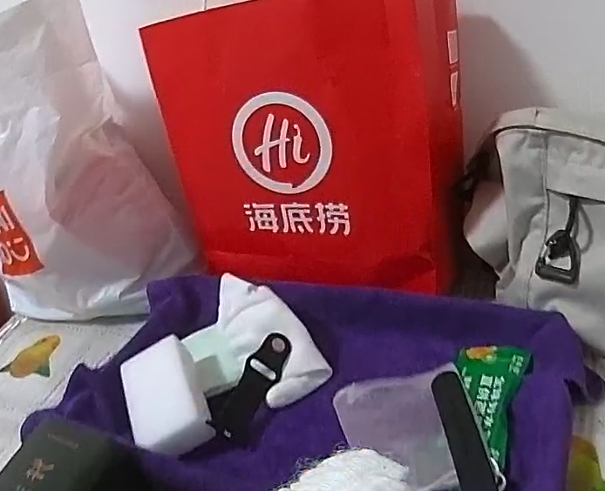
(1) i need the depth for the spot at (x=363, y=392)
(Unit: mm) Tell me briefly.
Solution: The spot at (x=363, y=392) sits about 359 mm away.
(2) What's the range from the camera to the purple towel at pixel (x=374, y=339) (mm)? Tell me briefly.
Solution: Maybe 417 mm.
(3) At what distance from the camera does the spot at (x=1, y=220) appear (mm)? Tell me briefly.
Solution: It's 454 mm away.
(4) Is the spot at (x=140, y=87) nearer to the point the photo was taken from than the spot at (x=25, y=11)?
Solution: No.
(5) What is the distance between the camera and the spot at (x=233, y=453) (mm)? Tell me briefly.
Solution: It's about 333 mm away.
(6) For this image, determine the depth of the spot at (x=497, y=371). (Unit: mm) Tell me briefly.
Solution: Somewhere near 342 mm.
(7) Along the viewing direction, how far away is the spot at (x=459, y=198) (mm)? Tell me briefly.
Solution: I'd say 449 mm.
